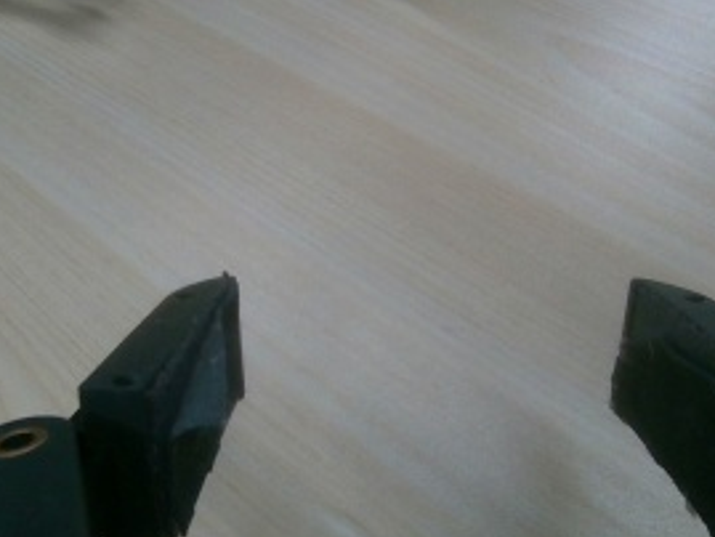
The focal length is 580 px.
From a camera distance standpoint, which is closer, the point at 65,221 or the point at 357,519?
the point at 357,519

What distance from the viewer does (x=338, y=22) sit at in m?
0.196

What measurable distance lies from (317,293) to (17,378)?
0.074m

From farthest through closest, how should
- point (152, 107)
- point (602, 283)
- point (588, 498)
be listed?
point (152, 107) > point (602, 283) > point (588, 498)

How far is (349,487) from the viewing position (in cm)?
12.2

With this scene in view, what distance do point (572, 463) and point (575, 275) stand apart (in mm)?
47

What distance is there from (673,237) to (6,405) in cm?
16.9

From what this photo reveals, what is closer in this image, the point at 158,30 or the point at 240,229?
the point at 240,229

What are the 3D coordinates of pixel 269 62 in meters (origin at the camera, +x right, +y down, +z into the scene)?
(-0.028, -0.067, 0.189)

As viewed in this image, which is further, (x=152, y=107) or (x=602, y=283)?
(x=152, y=107)

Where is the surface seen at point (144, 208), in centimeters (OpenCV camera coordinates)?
(-5.9, -1.7, 16.2)

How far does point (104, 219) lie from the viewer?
160 mm

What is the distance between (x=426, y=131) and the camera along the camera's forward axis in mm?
170

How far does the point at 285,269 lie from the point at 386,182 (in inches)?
1.50

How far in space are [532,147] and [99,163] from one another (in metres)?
0.126

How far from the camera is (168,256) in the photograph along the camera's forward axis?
0.153 m

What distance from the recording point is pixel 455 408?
0.129m

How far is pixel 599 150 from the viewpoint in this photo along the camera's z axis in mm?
164

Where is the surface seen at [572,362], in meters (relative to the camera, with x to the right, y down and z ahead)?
(0.050, 0.022, 0.132)

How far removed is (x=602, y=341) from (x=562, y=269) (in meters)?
0.021

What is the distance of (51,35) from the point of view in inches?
7.90

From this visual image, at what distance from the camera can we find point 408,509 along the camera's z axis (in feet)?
0.391

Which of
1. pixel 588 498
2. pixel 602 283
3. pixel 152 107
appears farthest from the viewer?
pixel 152 107
